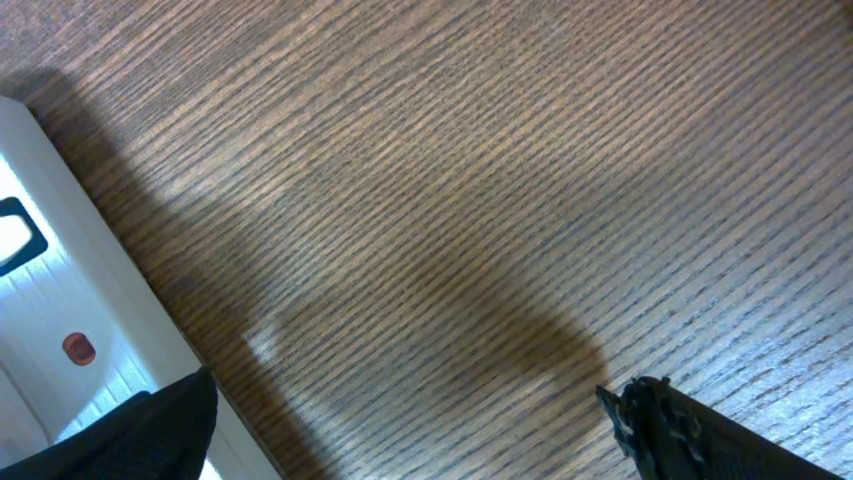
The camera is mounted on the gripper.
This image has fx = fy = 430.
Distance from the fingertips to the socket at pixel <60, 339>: 8 centimeters.
